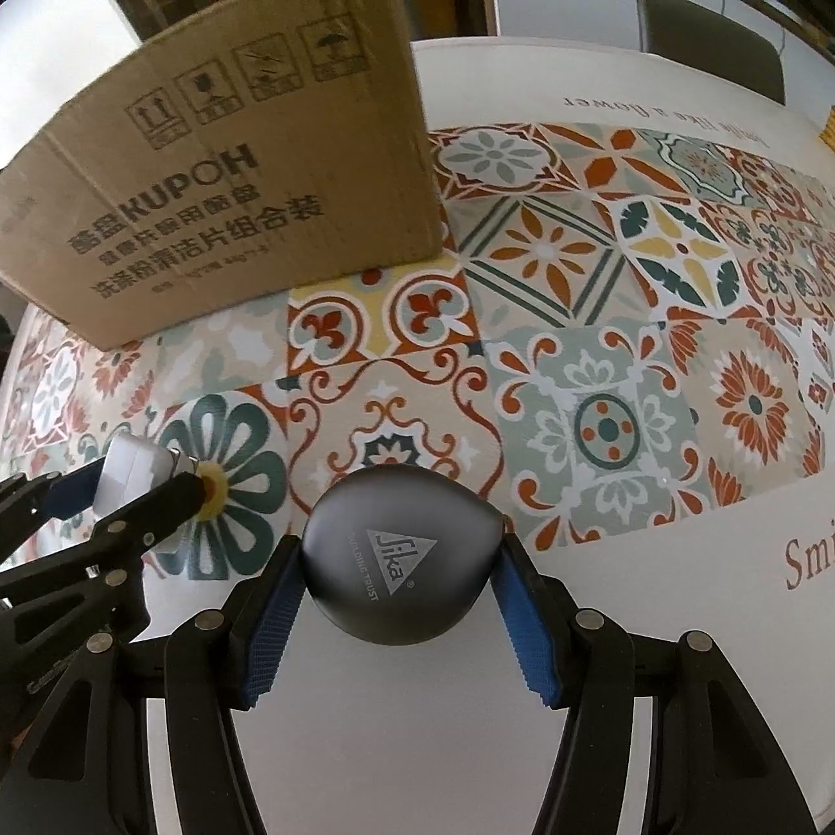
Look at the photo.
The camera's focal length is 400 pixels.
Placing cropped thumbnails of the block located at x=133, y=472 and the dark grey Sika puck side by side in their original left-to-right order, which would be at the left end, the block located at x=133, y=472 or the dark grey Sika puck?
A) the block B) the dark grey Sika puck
A
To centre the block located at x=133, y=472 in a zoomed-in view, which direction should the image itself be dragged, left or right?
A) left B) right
B
